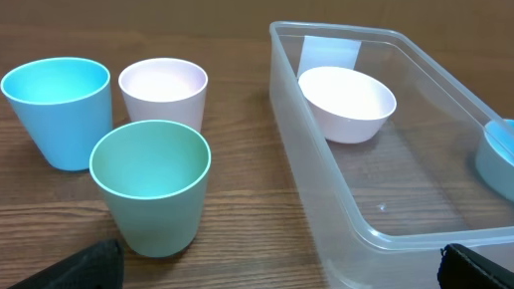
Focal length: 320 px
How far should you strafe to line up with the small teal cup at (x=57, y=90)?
Left by 210mm
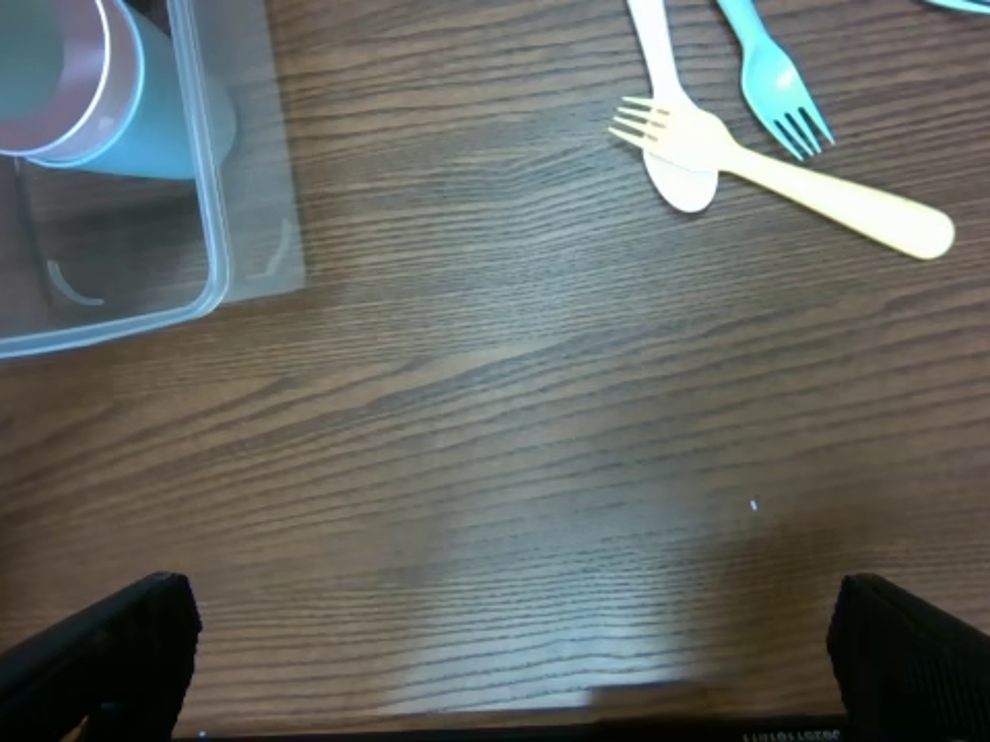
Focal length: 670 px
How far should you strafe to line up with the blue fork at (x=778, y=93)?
Right by 121mm
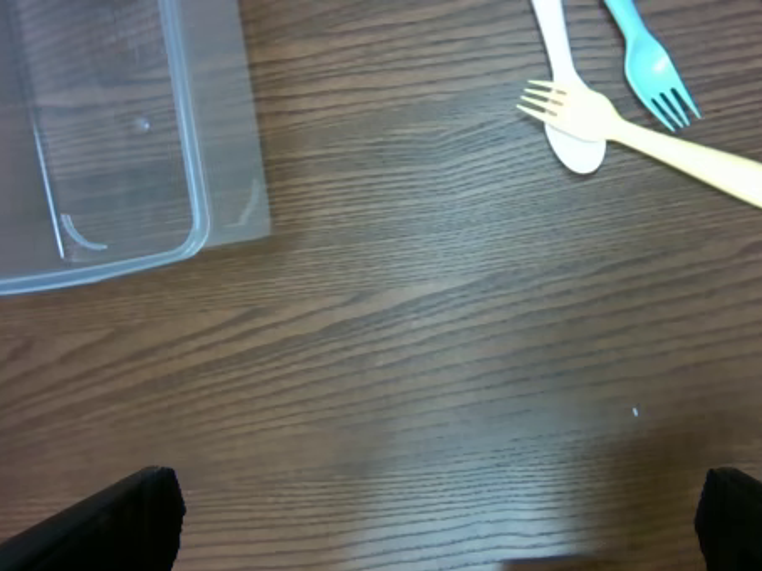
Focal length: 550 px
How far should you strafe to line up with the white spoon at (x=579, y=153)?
Right by 82mm
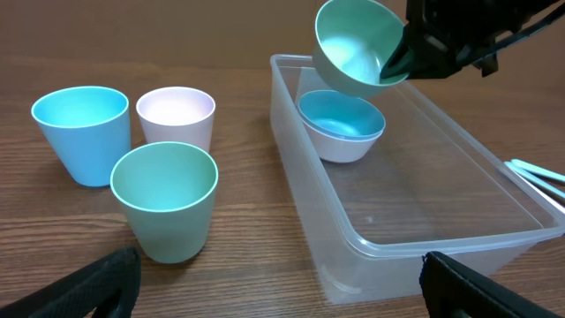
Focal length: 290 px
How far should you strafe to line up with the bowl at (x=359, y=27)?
Right by 94mm
